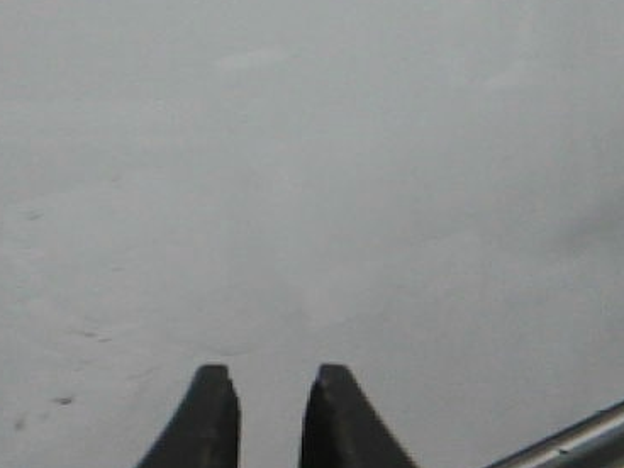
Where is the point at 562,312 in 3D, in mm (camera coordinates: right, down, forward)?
(130, 41, 446)

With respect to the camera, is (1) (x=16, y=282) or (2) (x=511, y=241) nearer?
(1) (x=16, y=282)

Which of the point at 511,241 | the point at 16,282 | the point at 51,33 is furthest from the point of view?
the point at 511,241

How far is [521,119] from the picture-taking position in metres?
0.391

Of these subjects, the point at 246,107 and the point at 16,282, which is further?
the point at 246,107

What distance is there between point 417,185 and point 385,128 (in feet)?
0.111

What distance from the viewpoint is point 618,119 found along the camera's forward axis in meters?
0.423

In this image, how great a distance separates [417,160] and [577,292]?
0.445 ft

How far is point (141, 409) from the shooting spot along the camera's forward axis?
336 mm

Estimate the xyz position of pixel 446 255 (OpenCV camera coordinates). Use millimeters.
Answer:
(63, 10, 394)

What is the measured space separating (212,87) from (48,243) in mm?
83

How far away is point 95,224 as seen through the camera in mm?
303

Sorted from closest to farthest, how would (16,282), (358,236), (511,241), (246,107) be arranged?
(16,282) → (246,107) → (358,236) → (511,241)

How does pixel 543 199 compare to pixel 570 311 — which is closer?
pixel 543 199

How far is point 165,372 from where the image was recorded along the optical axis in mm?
336

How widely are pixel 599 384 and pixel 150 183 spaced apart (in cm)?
29.6

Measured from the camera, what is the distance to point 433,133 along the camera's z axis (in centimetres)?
36.8

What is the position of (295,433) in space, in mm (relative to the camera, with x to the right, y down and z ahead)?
(-7, 89, 380)

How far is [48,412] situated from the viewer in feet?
1.035

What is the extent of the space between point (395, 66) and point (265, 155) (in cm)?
6.8

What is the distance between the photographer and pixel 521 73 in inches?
15.07

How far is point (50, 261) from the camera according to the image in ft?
0.979

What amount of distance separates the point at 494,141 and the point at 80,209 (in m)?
0.192
